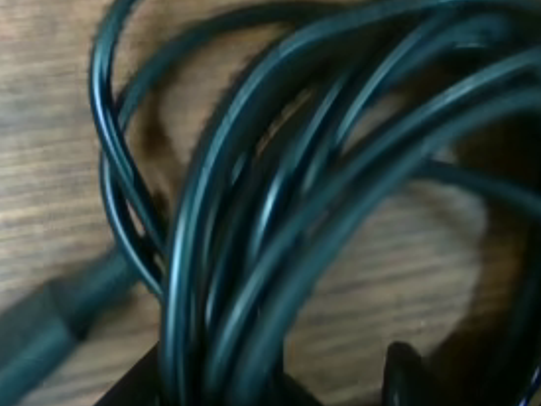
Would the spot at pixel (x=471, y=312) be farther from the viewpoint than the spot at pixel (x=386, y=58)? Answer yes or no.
yes
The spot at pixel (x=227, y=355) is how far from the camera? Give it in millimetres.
about 92 mm
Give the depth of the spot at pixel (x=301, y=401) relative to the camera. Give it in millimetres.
about 108 mm
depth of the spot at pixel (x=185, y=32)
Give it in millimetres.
about 105 mm
